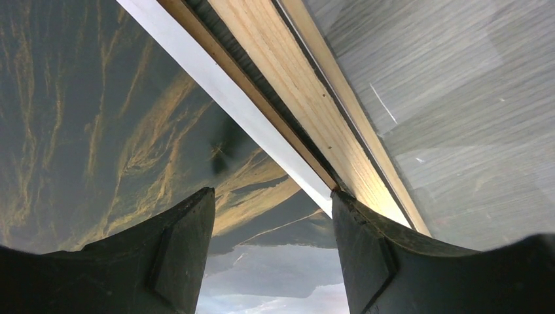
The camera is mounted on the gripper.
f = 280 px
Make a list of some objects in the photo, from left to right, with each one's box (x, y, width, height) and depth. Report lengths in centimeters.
white strip: [117, 0, 214, 217]; 9.6 cm
light wooden strip: [209, 0, 200, 226]; 9.6 cm
light wooden strip: [280, 0, 149, 236]; 9.5 cm
clear plastic panel: [304, 0, 251, 250]; 10.6 cm

